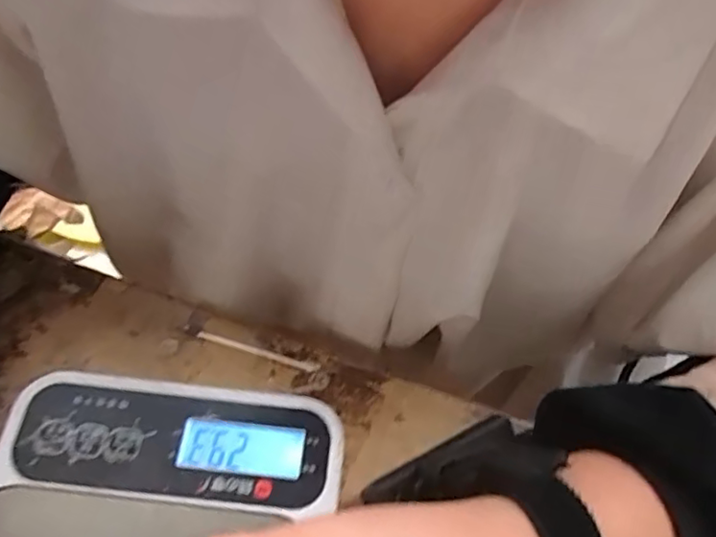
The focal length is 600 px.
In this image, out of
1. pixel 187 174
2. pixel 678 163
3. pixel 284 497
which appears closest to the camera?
pixel 678 163

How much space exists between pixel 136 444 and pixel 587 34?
0.236 metres

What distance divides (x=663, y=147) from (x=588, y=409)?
10.4 centimetres

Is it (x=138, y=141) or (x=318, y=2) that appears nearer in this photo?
(x=318, y=2)

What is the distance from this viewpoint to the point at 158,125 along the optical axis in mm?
263

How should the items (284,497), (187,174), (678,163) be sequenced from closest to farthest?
(678,163) → (284,497) → (187,174)

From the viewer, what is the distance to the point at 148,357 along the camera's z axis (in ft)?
0.973

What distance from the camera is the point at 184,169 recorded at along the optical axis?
0.279m

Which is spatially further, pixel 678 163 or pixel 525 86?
pixel 678 163

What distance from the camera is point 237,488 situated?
0.251 metres

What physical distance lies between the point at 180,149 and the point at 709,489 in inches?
9.69

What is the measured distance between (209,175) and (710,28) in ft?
0.670

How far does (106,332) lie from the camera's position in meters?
0.303

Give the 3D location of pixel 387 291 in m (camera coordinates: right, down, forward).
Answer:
(0.014, 0.011, 0.279)

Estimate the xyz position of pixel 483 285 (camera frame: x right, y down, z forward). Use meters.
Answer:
(0.055, 0.007, 0.261)

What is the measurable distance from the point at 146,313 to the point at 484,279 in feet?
0.567

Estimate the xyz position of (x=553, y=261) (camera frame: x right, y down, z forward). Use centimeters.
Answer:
(8.6, -0.3, 26.5)

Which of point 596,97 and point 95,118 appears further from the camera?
point 95,118

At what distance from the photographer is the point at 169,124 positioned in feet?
0.855

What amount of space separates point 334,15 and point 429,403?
17.9 centimetres

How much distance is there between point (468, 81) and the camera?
8.18 inches

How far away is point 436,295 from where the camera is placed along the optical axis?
26.5 cm

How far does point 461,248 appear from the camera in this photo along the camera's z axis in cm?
24.9
